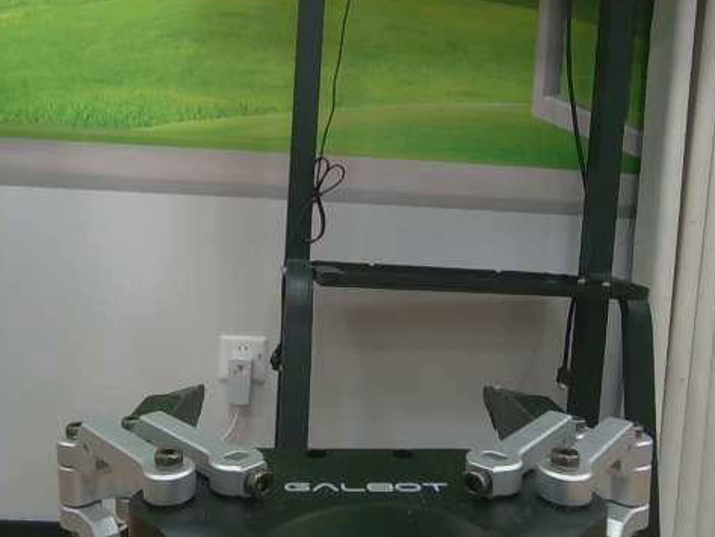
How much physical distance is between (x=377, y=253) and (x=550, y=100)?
1.419ft

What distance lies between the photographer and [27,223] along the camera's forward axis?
3.373 feet

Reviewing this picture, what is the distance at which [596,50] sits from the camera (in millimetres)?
1040

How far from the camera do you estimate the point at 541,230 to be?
114.4 cm

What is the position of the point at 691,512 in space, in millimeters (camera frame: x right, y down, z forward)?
(570, 417, 1051)

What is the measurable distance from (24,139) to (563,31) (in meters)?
1.00

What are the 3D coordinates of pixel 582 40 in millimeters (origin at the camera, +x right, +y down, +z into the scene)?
(417, -425, 1119)

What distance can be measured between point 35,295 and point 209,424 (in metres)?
0.40

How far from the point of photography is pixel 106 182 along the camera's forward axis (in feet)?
3.41

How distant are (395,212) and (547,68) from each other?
39.0 cm

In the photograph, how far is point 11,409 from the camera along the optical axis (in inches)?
41.46

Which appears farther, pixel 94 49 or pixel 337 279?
pixel 94 49

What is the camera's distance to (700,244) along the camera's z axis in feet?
3.38

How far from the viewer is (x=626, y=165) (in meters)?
1.15

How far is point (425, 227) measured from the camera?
1.12m

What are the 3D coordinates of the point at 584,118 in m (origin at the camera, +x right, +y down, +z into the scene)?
(0.420, -0.279, 1.125)

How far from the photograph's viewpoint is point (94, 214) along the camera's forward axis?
104.1 cm

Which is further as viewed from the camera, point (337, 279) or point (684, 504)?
point (684, 504)

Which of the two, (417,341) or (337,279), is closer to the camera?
(337,279)

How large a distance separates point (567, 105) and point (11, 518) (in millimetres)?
1304

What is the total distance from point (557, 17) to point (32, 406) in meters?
1.21
